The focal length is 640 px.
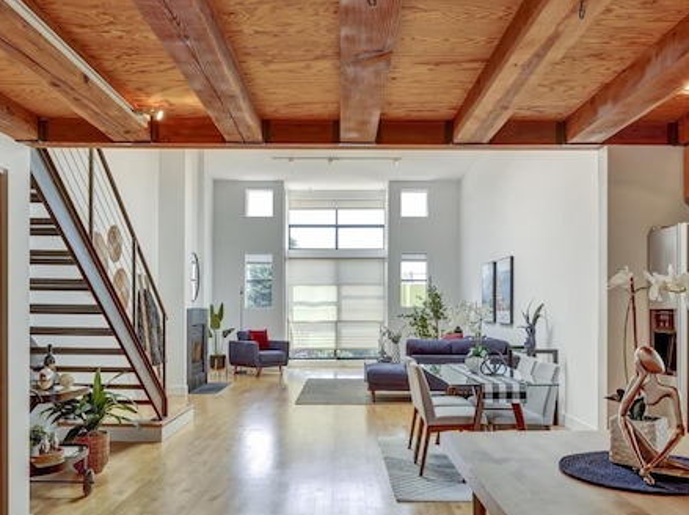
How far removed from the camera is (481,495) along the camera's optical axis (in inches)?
66.3

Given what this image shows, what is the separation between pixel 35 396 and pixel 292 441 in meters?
2.38

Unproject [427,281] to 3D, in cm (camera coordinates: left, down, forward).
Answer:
(-169, 51, 1306)

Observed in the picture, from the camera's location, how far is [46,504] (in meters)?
4.06

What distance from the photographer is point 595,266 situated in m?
5.73

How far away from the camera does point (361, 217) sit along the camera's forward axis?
541 inches

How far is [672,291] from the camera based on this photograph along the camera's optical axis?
6.32 ft

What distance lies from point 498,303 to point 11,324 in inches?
289

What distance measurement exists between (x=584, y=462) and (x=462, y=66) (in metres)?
1.67

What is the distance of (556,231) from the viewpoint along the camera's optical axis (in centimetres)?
695

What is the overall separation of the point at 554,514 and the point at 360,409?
6.48 meters

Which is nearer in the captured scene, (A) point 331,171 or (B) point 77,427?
(B) point 77,427

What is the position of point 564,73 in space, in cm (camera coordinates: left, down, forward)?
(-95, -79, 284)

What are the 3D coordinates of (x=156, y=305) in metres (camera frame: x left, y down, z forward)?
(2.20, 0.57, 7.46)

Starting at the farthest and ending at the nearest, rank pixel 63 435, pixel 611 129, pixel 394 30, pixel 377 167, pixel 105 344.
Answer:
pixel 377 167 → pixel 105 344 → pixel 63 435 → pixel 611 129 → pixel 394 30

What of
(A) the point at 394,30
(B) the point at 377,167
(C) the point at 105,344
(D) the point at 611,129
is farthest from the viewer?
(B) the point at 377,167

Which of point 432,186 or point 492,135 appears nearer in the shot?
point 492,135

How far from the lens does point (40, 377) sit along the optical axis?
4.39 meters

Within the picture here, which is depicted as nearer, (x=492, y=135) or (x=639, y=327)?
(x=492, y=135)

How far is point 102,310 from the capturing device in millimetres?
4906

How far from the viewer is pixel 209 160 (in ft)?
39.0

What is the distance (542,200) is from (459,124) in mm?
4445

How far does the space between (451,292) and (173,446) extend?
8.27 m
